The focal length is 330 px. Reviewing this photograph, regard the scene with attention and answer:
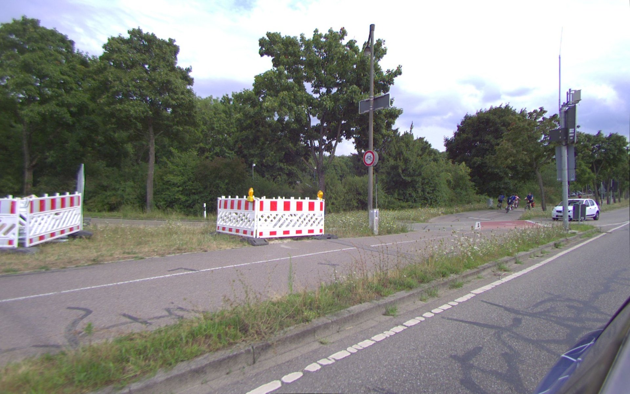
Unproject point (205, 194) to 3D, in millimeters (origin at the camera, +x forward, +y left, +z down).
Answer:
(22557, 7301, 75)

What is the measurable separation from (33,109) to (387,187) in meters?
27.4

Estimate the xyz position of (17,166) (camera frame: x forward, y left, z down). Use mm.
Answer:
(27330, 24571, -2159)

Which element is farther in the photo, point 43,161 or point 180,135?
point 43,161

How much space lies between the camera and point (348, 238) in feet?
30.6

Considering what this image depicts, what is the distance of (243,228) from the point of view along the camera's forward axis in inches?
392

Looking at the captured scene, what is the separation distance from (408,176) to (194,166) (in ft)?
54.8

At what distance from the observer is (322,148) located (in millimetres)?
21571

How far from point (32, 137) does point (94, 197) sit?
10.6 m

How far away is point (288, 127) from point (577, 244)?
56.1ft

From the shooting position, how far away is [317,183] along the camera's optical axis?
2565 cm

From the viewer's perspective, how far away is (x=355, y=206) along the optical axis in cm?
2613

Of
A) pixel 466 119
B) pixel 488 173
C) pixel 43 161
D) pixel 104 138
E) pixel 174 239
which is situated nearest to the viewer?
pixel 174 239

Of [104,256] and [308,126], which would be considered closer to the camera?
[104,256]

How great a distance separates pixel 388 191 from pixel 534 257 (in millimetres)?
21370

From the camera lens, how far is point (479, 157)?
39093mm

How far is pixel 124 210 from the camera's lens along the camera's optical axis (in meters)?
21.0

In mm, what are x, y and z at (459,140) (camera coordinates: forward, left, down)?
(42091, -19176, -6536)

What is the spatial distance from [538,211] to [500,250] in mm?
23382

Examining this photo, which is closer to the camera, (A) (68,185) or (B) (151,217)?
(B) (151,217)

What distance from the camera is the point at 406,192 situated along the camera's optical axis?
2823cm

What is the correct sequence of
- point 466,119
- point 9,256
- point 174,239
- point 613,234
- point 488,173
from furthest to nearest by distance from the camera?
point 466,119
point 488,173
point 613,234
point 174,239
point 9,256

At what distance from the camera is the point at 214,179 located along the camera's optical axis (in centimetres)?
2295
